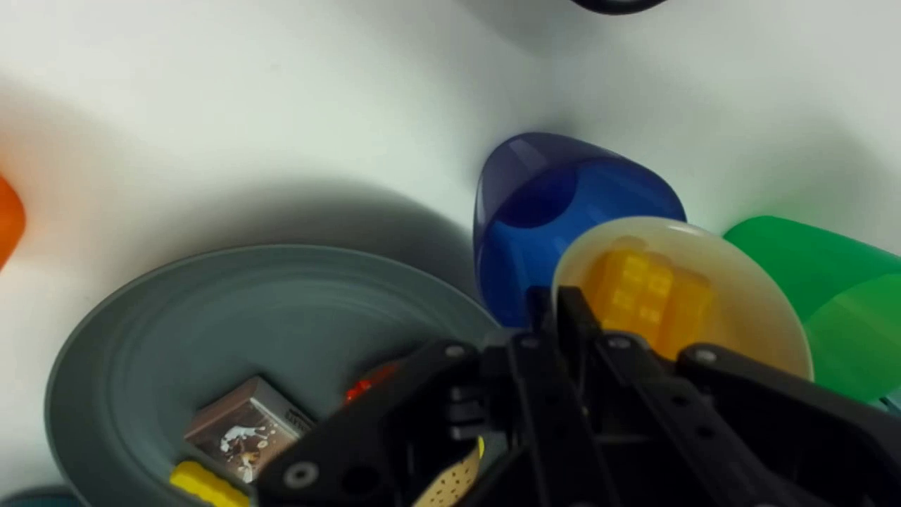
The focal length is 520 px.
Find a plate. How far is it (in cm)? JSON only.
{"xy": [281, 302], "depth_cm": 26.6}
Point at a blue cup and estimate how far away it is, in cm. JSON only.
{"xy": [549, 212], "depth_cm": 24.7}
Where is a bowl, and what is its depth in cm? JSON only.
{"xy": [757, 324], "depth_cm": 17.4}
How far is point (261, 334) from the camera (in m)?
0.27
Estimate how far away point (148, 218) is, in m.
0.24
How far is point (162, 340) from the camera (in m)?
0.26
